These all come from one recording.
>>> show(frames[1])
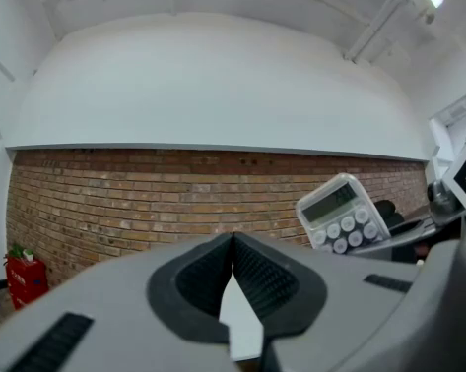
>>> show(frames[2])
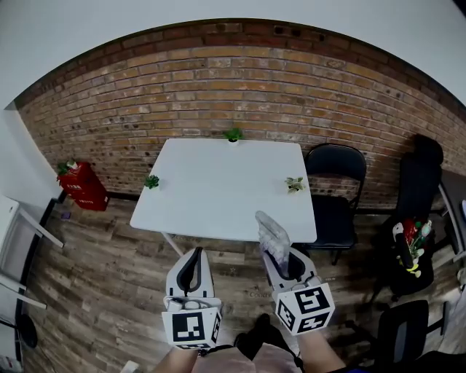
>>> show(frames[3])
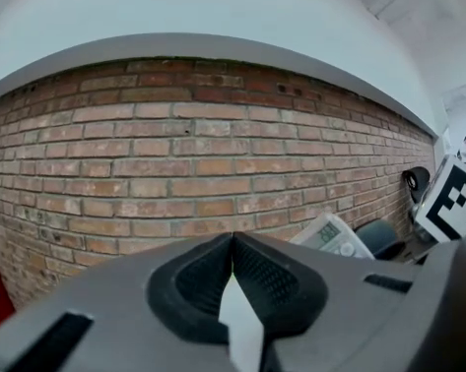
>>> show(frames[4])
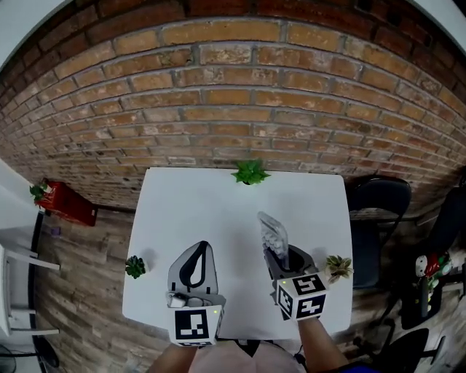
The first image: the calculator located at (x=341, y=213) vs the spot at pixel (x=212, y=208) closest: The calculator located at (x=341, y=213)
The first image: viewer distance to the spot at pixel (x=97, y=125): 66.4 centimeters
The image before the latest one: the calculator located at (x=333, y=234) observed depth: 17.3 centimeters
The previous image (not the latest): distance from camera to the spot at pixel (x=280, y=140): 46.8 centimeters
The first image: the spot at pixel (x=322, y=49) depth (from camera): 109.7 centimeters
